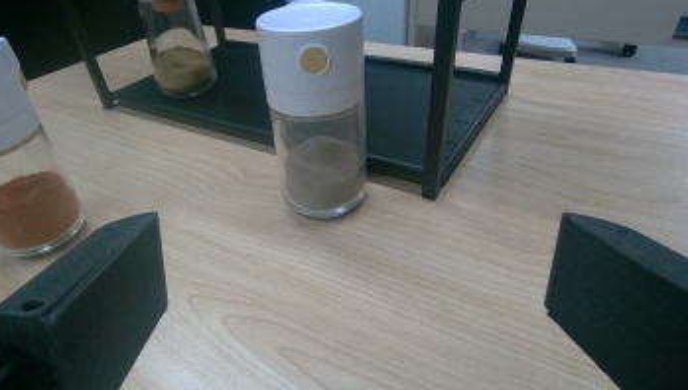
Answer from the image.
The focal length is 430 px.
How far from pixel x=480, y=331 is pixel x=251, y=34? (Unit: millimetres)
643 millimetres
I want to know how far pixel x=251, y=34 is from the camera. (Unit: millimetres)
720 millimetres
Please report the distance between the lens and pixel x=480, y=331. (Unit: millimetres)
226 millimetres
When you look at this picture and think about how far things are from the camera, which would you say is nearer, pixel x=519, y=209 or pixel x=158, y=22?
pixel x=519, y=209
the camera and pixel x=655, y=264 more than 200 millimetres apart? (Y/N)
N
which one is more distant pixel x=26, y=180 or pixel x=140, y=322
pixel x=26, y=180
